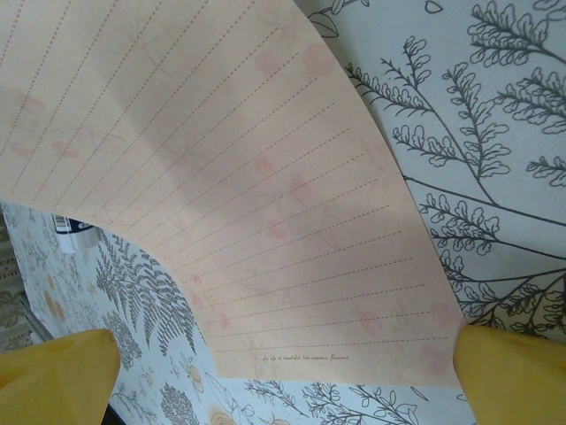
Could you check which is nearer to the camera, pixel (325, 340) or pixel (409, 237)? Return JSON. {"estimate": "pixel (409, 237)"}
Which sits further from the lens, pixel (237, 181) or pixel (416, 188)? Return JSON. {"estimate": "pixel (237, 181)"}
Length of the straight line joining pixel (237, 181) and pixel (325, 340)? Give it in millimeters. Roughly is fine. Return JSON. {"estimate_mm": 67}
How far apart, point to point, are pixel (416, 188) and pixel (156, 266)? Give it in millimeters. Roughly is fine. Return JSON. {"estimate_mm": 163}
